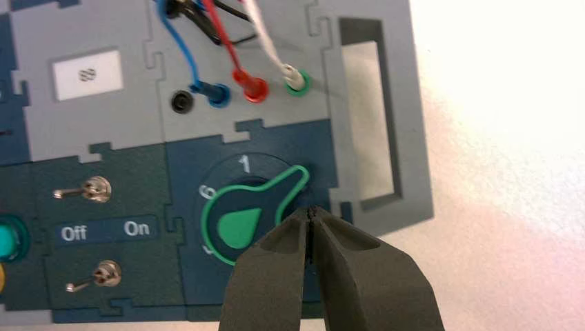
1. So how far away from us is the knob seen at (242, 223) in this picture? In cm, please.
14.4
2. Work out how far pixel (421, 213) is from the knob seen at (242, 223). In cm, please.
9.1
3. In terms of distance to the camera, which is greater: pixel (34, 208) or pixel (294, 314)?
pixel (34, 208)
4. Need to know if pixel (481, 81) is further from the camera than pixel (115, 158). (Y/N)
Y
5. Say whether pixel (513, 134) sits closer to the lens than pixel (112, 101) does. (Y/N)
N
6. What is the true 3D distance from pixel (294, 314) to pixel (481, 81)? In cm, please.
23.2
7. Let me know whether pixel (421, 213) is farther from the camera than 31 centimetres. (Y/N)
N
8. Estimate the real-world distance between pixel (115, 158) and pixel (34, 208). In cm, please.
7.0
